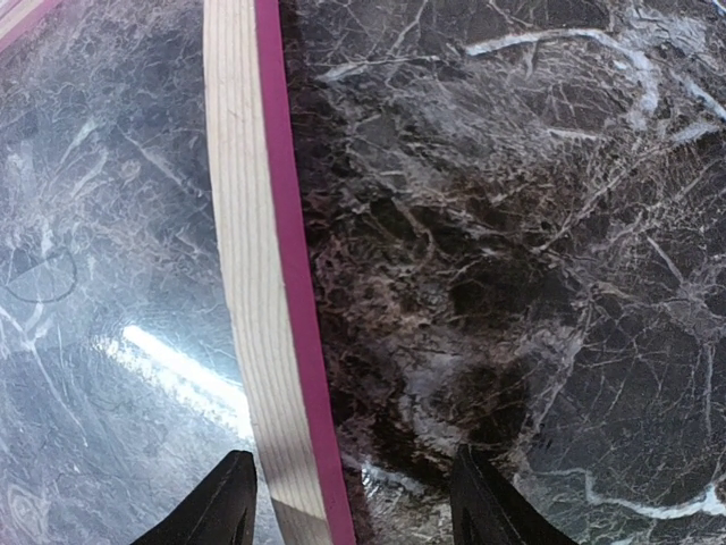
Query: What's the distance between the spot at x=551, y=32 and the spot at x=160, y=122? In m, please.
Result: 0.117m
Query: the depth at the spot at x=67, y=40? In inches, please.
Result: 4.4in
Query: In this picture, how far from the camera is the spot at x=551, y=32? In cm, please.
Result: 8.2cm
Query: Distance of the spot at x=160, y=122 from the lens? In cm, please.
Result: 10.5cm
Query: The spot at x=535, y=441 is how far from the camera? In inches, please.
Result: 3.6in
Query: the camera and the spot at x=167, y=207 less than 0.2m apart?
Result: yes
